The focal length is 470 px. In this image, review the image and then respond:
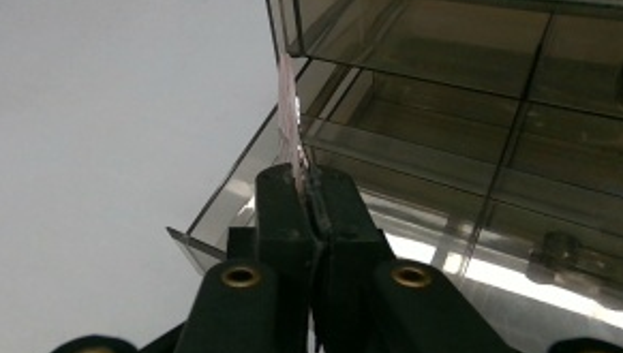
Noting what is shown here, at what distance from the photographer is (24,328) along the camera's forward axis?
0.592ft

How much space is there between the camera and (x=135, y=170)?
23.7 centimetres

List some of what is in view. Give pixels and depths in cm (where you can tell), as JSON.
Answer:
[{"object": "pink sheet", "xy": [287, 116]}, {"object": "low drawer", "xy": [365, 148], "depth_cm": 18.1}]

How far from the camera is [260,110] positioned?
0.851 feet

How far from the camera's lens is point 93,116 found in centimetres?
27.2

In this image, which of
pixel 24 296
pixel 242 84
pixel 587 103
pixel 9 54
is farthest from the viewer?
pixel 9 54

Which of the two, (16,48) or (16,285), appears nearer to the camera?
(16,285)

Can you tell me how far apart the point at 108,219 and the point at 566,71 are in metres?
0.192

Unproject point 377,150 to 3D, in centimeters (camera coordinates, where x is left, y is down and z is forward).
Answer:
(-2.4, -1.0, 17.9)

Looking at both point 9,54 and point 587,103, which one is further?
point 9,54

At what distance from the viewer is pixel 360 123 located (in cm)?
17.4

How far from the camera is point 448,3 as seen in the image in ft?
0.423

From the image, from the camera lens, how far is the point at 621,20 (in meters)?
0.114

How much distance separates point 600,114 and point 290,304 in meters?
0.101

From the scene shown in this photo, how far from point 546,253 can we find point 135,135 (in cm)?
20.6

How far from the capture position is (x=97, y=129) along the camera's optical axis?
26.3 centimetres

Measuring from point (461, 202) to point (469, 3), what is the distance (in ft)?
0.249

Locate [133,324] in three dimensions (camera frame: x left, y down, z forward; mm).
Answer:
(71, 59, 178)
